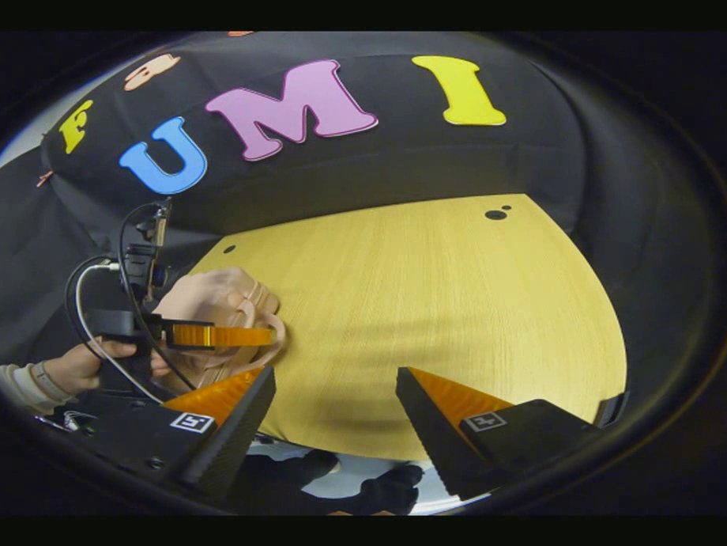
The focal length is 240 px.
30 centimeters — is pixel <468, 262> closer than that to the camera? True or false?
False
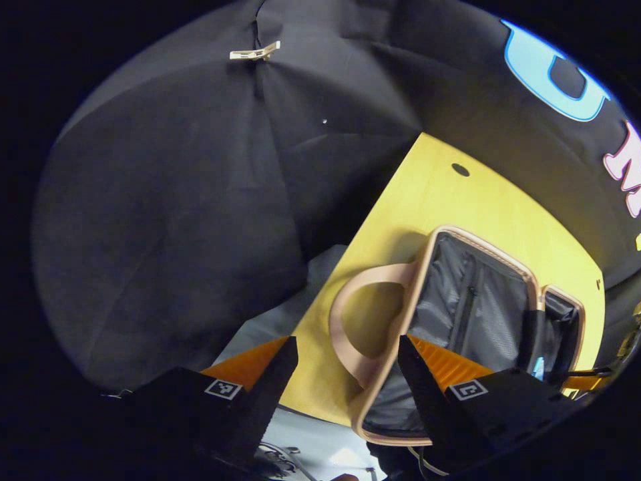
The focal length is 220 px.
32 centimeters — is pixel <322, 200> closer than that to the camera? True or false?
False
